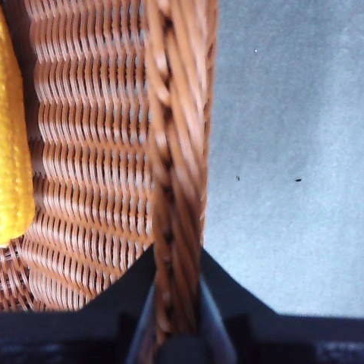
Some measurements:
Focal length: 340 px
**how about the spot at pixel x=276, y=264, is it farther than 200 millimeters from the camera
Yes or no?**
Yes.

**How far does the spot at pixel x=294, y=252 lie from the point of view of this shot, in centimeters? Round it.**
Looks like 32 centimeters.

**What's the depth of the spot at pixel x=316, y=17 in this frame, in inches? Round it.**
I'd say 11 inches.

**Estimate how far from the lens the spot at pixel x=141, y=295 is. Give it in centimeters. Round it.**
Somewhere near 9 centimeters.

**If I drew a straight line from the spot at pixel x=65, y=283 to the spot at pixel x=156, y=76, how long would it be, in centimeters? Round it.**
It comes to 16 centimeters.

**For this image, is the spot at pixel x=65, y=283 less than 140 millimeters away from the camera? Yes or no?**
No.

